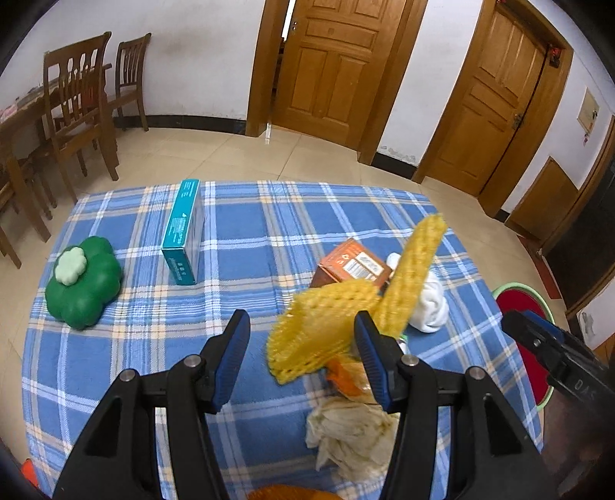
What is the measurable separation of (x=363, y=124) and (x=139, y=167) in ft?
5.414

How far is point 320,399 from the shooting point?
0.484 feet

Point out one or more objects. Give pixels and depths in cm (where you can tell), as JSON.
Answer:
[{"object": "blue plaid table", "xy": [238, 231], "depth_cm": 23.6}, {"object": "beige crumpled tissue", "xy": [350, 435], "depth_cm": 10.2}, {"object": "green flower-shaped container", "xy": [83, 283]}, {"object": "teal box", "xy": [185, 231], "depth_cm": 16.1}, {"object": "white crumpled cloth", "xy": [432, 304], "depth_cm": 17.0}, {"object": "orange snack wrapper", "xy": [348, 379], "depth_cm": 12.4}]

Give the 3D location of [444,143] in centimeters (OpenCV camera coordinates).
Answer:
(116.0, -92.2, 156.5)

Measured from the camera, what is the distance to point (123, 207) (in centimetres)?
22.6

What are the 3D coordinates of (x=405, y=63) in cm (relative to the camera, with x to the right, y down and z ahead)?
(63.7, -120.8, 103.1)

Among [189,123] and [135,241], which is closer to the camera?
[135,241]

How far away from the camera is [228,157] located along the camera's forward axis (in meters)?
1.386

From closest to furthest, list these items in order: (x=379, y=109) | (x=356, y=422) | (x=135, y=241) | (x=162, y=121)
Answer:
(x=356, y=422) → (x=135, y=241) → (x=379, y=109) → (x=162, y=121)

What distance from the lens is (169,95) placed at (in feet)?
4.459

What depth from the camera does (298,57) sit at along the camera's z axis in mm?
1349

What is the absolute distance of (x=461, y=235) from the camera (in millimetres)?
1353

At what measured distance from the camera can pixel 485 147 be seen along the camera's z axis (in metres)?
1.487

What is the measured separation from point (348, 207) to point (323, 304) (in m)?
0.205

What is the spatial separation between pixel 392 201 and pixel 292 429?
0.318 m

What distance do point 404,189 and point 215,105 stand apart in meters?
1.552

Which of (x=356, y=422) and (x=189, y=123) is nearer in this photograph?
(x=356, y=422)

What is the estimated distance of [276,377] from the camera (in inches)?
5.80
